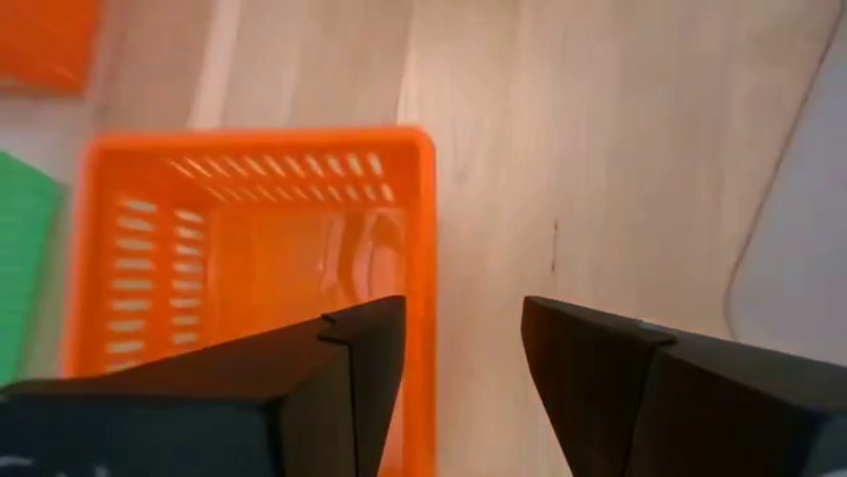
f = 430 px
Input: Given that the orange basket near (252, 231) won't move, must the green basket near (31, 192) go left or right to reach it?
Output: right
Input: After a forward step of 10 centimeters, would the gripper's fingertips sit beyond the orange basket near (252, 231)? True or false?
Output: True
